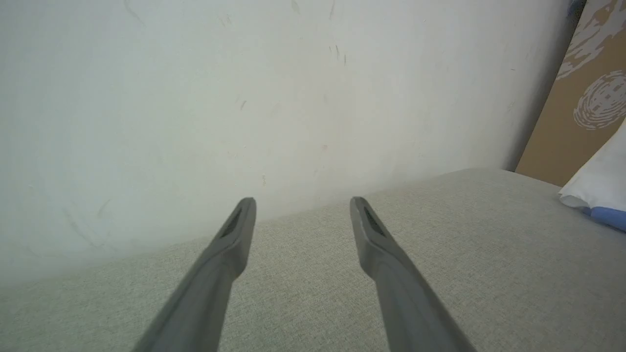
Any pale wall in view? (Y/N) Y
